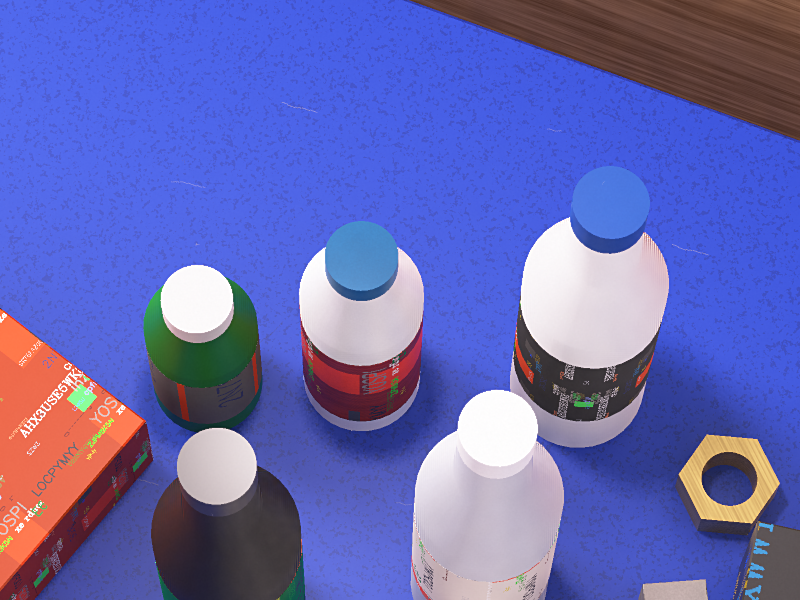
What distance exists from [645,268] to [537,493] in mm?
103

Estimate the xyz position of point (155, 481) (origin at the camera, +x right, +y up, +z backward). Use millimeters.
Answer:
(-108, -80, -1561)

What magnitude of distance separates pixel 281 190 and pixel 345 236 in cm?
18.1

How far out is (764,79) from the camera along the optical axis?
70.42 inches

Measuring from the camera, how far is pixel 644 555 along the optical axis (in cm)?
155.2

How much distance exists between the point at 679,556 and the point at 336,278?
0.757 ft

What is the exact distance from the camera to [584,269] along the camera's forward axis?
4.572 ft

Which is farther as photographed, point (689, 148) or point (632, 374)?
point (689, 148)

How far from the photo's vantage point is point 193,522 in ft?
4.451

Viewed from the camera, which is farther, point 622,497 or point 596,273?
point 622,497

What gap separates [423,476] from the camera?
1.412 meters

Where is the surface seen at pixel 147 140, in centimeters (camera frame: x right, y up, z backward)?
(-11.6, 7.3, -161.4)

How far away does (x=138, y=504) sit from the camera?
61.32 inches

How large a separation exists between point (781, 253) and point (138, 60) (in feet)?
1.011

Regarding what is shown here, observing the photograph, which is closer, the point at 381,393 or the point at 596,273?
the point at 596,273

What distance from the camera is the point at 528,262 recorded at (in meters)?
1.446

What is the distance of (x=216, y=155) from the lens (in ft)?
5.287

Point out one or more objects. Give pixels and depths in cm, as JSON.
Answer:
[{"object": "bottle", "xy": [487, 507], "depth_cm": 137.5}]
